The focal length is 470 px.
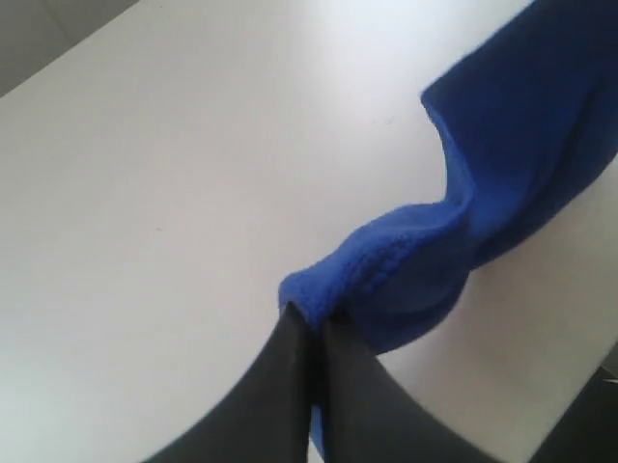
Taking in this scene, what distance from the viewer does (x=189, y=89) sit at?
633 mm

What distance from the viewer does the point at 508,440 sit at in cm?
37.9

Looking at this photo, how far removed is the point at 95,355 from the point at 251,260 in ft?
0.586

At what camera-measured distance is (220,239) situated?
0.521 metres

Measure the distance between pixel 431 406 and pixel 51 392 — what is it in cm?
35.6

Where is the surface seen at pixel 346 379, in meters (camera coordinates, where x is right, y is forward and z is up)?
(0.007, 0.081, -0.029)

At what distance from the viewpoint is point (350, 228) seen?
0.504 m

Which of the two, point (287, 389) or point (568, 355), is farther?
point (568, 355)

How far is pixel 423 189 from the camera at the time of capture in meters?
0.514

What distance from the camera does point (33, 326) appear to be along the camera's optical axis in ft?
1.641

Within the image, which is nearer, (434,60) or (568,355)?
(568,355)

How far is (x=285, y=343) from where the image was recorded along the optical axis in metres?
0.093

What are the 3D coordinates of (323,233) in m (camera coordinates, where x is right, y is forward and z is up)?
(0.017, 0.507, -0.025)

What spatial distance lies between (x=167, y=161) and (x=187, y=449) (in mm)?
549

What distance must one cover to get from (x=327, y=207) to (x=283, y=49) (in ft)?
0.843

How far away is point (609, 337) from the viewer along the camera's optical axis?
40.5 cm

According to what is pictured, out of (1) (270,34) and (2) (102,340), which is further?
(1) (270,34)

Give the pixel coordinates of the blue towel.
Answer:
[435,242]
